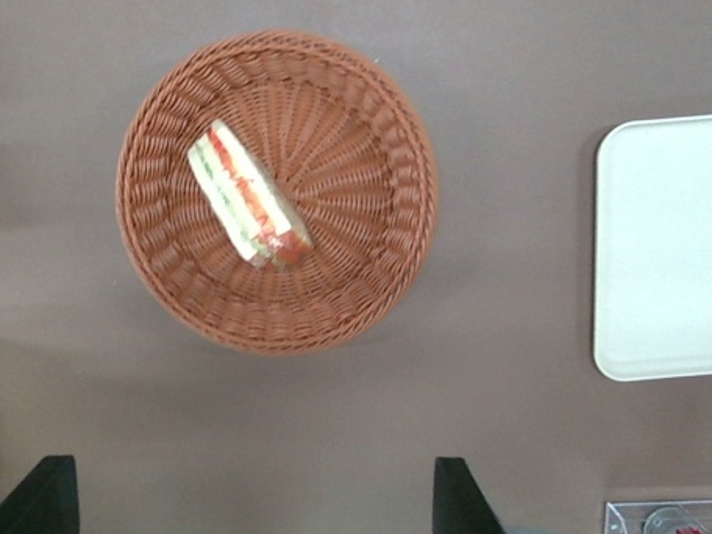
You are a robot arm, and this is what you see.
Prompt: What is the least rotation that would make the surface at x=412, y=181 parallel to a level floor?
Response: 64°.

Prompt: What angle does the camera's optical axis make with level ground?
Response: 78°.

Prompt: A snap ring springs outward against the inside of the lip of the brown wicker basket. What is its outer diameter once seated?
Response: 27 cm.

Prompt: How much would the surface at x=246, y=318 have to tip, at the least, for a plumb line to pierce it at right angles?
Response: 49°.

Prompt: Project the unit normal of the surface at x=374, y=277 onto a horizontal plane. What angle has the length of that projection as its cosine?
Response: 35°.

